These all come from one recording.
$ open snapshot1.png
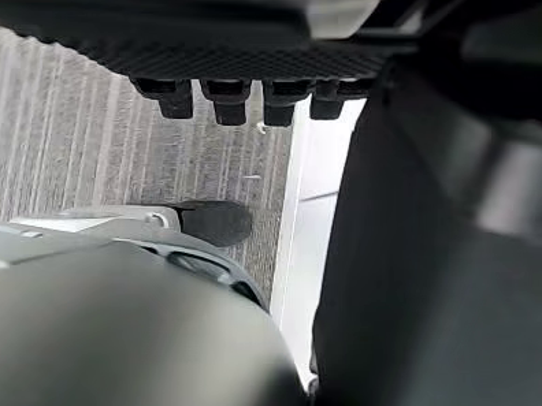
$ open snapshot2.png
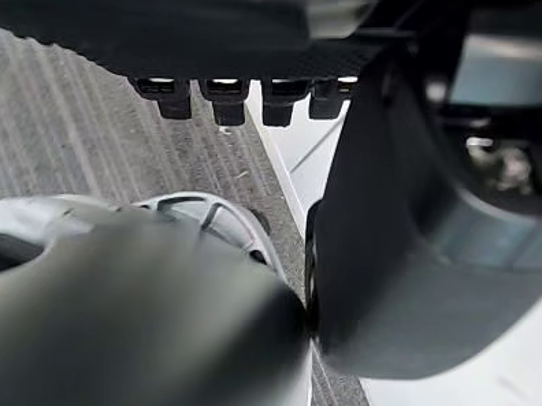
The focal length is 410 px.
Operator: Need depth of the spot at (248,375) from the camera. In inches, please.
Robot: about 3.2 inches
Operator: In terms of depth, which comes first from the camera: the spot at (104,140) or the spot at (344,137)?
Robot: the spot at (344,137)
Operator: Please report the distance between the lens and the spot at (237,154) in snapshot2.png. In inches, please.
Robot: about 24.7 inches
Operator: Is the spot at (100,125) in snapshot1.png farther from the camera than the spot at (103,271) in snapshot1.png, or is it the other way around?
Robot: the spot at (100,125) in snapshot1.png
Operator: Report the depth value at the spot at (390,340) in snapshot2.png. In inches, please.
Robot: about 2.8 inches
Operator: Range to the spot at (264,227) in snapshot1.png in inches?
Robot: about 23.5 inches
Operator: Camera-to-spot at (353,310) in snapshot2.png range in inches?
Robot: about 2.8 inches
